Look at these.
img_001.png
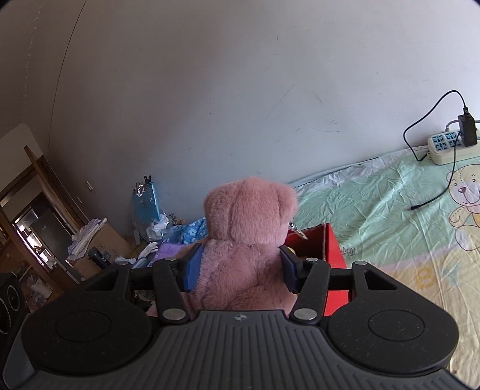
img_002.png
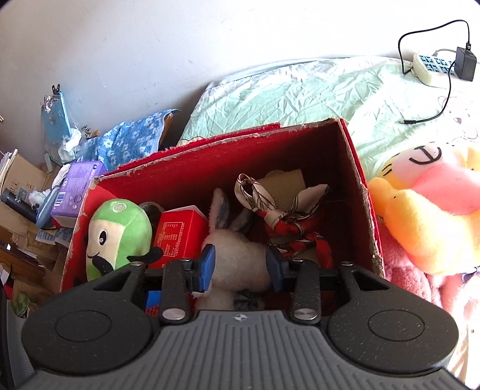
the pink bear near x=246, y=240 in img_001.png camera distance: 0.128 meters.
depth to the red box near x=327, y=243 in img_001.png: 0.252 meters.
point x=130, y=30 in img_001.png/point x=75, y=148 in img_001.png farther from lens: Point x=75, y=148 in img_001.png.
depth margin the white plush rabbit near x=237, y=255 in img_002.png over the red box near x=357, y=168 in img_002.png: 0.050 meters.
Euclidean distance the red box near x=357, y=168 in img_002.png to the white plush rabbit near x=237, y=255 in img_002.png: 0.115 meters.
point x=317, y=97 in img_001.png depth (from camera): 0.510 meters.
